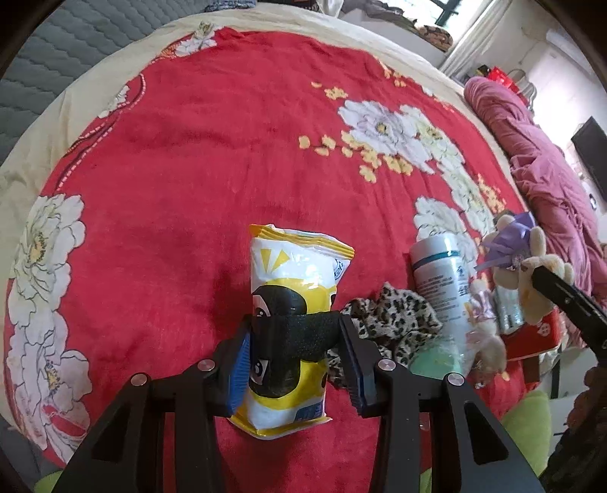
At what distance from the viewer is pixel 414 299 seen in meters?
0.166

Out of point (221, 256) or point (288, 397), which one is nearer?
point (288, 397)

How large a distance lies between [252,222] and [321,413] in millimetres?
134

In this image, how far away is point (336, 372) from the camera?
0.453ft

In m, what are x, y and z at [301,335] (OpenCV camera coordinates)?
(0.001, 0.033, 0.098)

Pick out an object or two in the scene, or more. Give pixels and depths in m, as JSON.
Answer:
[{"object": "yellow-and-white snack packet", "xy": [293, 267], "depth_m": 0.106}, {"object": "red floral blanket", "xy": [190, 159], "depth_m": 0.175}]

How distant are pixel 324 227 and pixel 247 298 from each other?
8.2cm

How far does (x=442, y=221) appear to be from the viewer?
241mm

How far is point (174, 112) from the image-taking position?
0.195 meters

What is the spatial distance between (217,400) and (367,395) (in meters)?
0.048

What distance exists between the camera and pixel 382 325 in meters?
0.145

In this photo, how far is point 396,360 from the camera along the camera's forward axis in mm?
140

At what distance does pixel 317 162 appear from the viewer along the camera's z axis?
21.4 centimetres

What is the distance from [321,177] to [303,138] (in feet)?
0.187

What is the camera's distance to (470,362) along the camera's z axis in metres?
0.135

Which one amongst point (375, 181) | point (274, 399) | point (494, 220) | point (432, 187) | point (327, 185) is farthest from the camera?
point (494, 220)

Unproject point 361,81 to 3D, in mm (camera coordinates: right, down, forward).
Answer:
(123, -352, 354)

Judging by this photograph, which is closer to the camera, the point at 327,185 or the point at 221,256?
the point at 221,256
